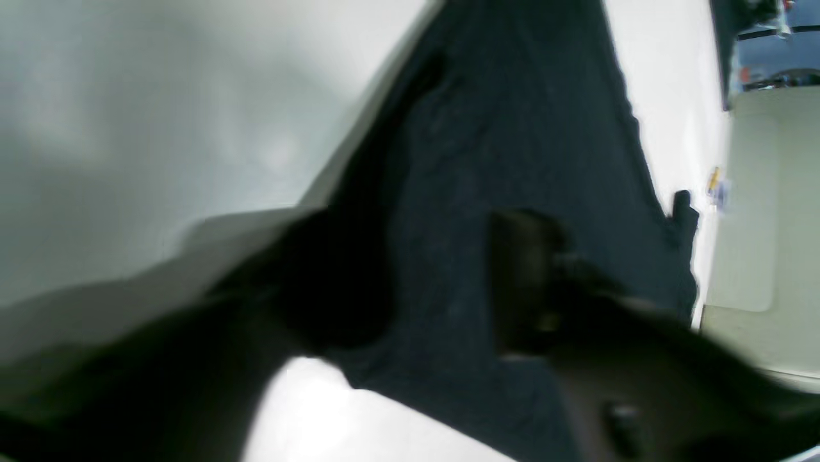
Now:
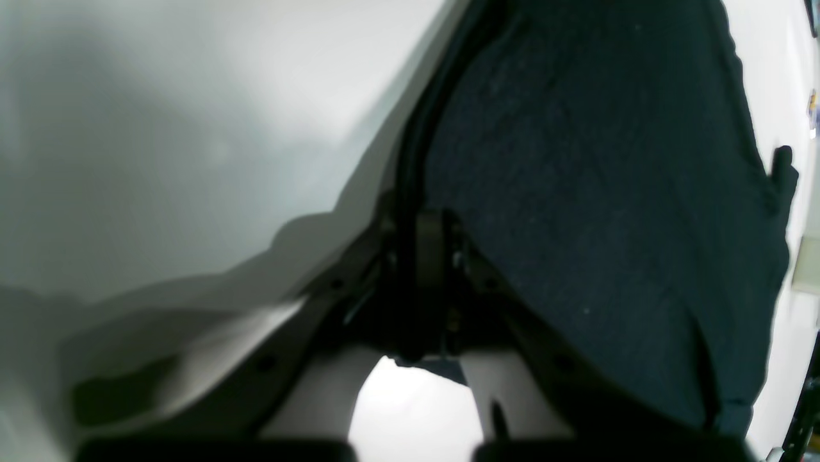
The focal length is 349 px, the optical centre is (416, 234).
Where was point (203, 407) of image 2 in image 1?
on the gripper
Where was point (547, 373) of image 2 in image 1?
on the gripper
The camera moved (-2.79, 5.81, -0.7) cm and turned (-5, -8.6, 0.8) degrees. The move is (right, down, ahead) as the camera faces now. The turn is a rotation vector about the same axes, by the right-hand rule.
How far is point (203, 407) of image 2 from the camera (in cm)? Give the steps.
In image 1: it moves with the camera, so can't triangulate
Depth by eye ≈ 5.3 cm
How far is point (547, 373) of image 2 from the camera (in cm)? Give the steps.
In image 1: it moves with the camera, so can't triangulate
Depth by eye ≈ 6.0 cm
